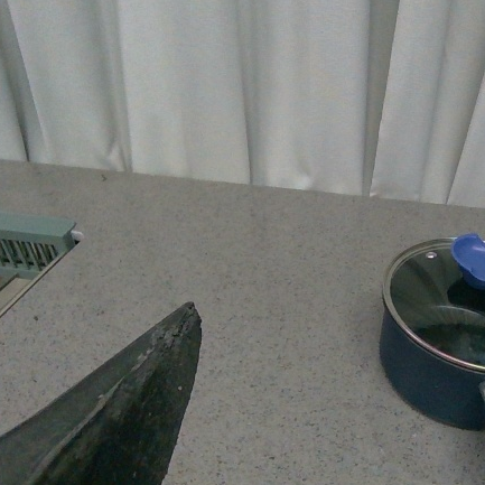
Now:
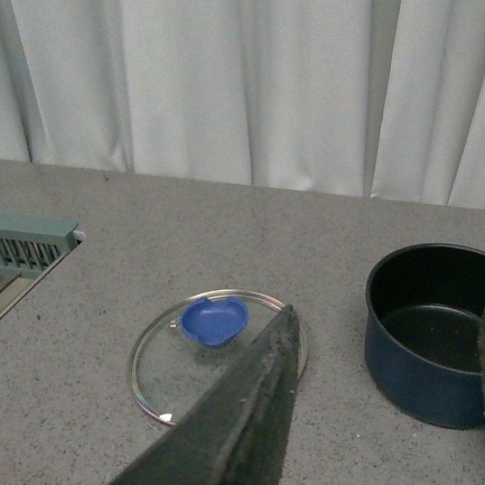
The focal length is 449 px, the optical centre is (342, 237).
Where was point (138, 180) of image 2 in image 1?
[136, 180]
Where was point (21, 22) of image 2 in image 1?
[18, 21]
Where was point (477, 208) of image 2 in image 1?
[477, 207]
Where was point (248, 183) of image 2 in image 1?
[246, 182]
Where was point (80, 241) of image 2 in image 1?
[77, 241]
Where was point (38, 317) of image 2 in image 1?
[35, 318]
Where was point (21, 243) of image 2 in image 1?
[19, 243]
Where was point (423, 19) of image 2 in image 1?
[422, 17]
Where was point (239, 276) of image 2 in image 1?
[237, 275]
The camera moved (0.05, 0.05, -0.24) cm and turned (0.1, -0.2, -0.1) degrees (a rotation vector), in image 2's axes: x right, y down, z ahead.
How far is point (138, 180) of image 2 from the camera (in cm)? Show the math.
Same point in image 1: (136, 180)
Lens distortion: small
With the camera's turn undone = (136, 180) rotated by (-0.1, 0.2, 0.1) degrees = (138, 181)
Parallax in y = 181 − 180 = 1 px, too small to triangulate
Depth by eye ≈ 72.9 cm
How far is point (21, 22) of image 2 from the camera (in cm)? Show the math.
Same point in image 1: (18, 21)
Lens distortion: small
With the camera's turn undone = (18, 21) rotated by (-0.1, 0.2, 0.1) degrees = (21, 22)
Parallax in x = 21 − 21 = 0 px, too small to triangulate
Depth by eye ≈ 62.3 cm
